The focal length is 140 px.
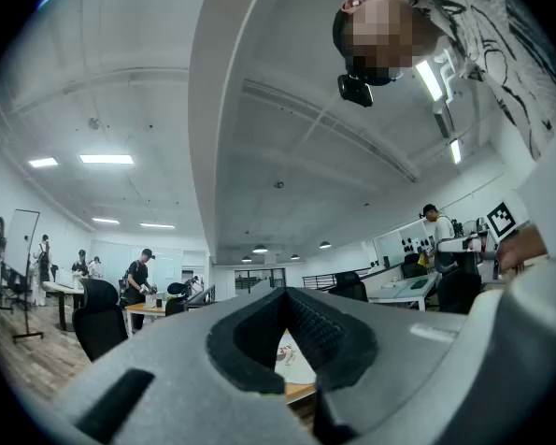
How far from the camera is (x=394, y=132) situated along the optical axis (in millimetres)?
1981

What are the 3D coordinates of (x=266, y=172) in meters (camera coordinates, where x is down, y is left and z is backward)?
(-1.183, 0.268, -3.221)

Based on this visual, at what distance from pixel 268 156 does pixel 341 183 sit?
7.475 ft

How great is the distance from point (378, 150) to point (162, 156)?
15.704ft

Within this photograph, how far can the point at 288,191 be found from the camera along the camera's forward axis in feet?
12.902

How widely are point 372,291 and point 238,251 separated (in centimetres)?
623.0

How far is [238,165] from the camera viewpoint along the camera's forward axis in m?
2.919

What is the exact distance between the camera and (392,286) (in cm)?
162.9

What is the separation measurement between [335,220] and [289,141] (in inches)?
176.13

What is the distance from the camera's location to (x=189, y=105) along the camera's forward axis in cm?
63.1

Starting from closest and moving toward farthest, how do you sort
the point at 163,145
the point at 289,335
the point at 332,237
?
the point at 289,335 → the point at 163,145 → the point at 332,237

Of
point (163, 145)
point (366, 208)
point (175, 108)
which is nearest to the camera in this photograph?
point (175, 108)

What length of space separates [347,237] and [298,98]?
5.603m

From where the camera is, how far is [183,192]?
11.978 feet

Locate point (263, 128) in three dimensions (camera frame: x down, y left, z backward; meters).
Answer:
(-1.650, 0.271, -2.201)

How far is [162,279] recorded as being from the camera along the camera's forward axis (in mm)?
3973

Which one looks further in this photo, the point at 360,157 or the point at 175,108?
the point at 360,157

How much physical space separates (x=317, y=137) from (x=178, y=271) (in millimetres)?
5819

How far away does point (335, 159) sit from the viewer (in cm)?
295.0

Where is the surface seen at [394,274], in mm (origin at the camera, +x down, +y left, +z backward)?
(963, -2122, -2049)

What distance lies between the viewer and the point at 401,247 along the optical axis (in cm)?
475.7

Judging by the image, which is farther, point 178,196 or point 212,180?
point 178,196
